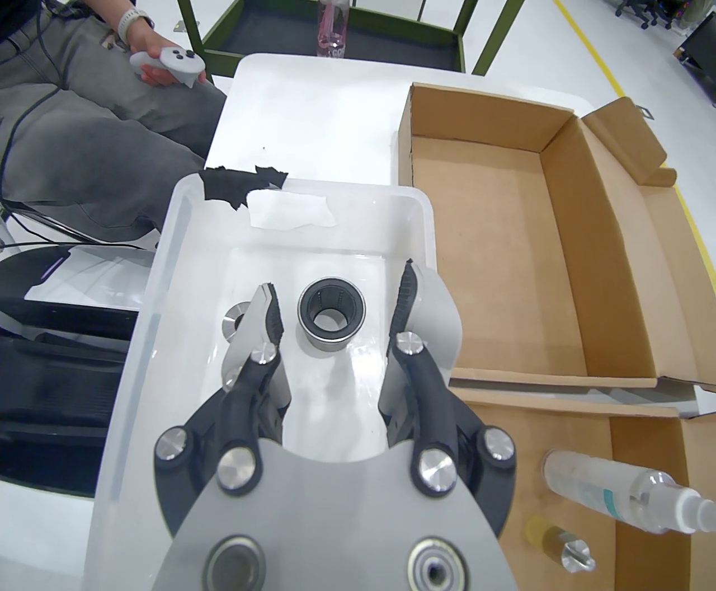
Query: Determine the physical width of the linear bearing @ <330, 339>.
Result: 5.0 cm
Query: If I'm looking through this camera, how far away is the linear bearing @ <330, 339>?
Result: 19.5 cm
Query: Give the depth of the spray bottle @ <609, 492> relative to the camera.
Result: 16.4 cm
